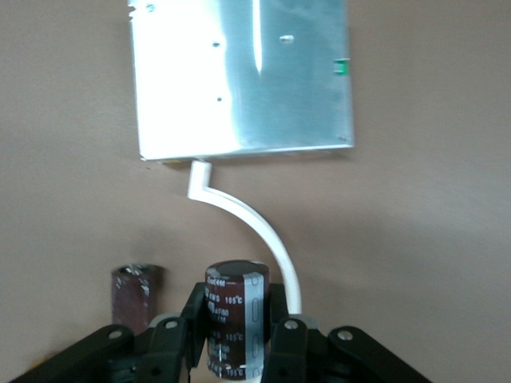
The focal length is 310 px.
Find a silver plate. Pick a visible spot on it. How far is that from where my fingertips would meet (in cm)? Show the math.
Where the fingertips would meet: at (238, 311), depth ~ 16.4 cm
Silver plate: at (242, 75), depth ~ 18.8 cm
Forward = object depth - fingertip depth = 18.8 - 16.4 = 2.4 cm
Right of the fingertips ~ 0.1 cm
Down from the fingertips ~ -13.5 cm
Total distance = sqrt(forward**2 + right**2 + down**2) = sqrt(2.4**2 + 0.1**2 + (-13.5)**2) = 13.7 cm
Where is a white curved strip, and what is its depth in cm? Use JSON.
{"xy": [253, 224], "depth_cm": 20.6}
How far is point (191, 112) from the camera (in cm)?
18.9
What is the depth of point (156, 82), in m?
0.19
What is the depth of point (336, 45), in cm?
18.7
